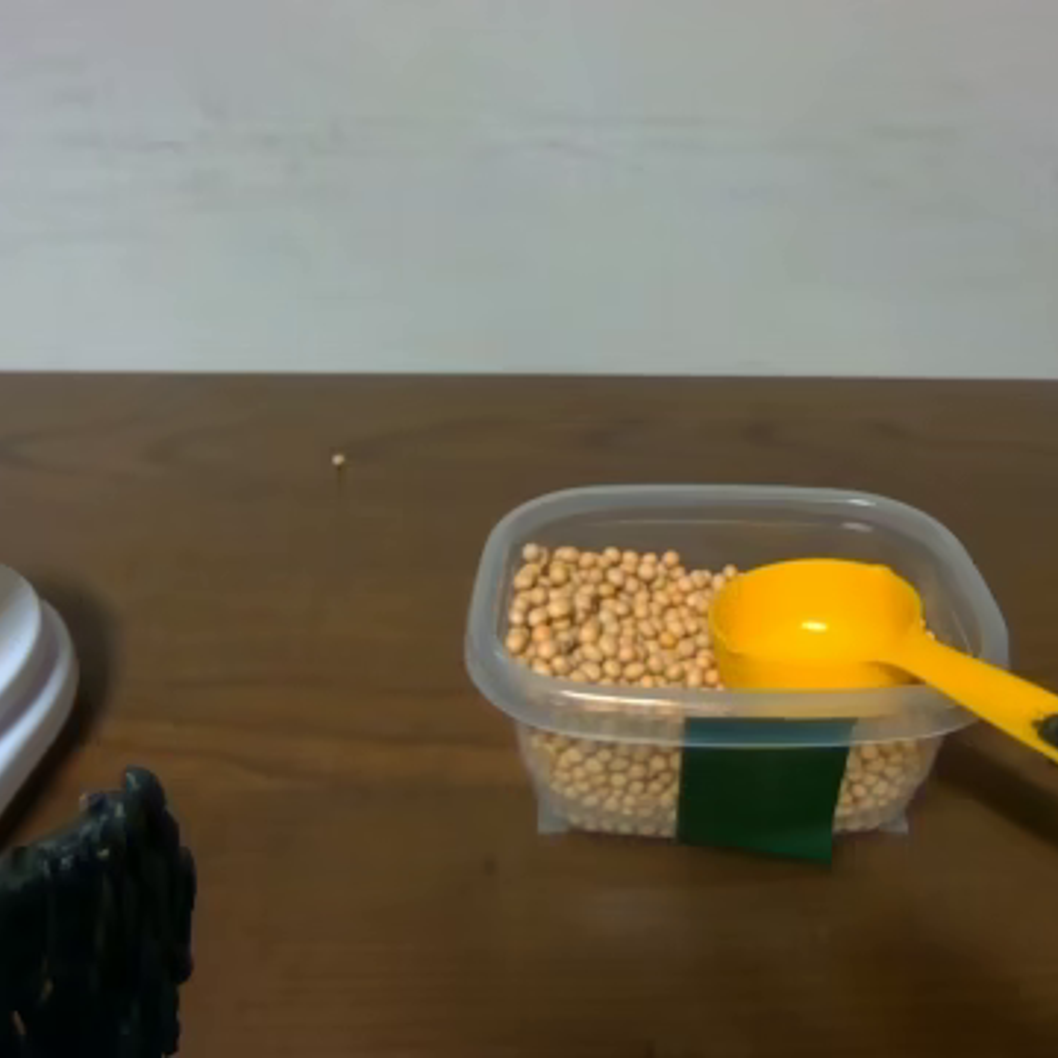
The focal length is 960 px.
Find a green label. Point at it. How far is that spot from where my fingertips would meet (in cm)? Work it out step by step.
Where the fingertips would meet: pixel (632, 874), depth ≈ 9.5 cm
Green label: pixel (756, 797), depth ≈ 27.8 cm
Ahead = object depth - fingertip depth = 27.8 - 9.5 = 18.3 cm
Right of the fingertips ≈ 3.6 cm
Down from the fingertips ≈ 4.5 cm
Straight-line distance = √(ahead² + right² + down²) = √(18.3² + 3.6² + 4.5²) = 19.2 cm
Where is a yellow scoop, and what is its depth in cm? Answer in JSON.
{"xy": [815, 618], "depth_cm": 29.8}
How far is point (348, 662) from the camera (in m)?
0.373
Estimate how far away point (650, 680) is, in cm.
29.0
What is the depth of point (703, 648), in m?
0.305
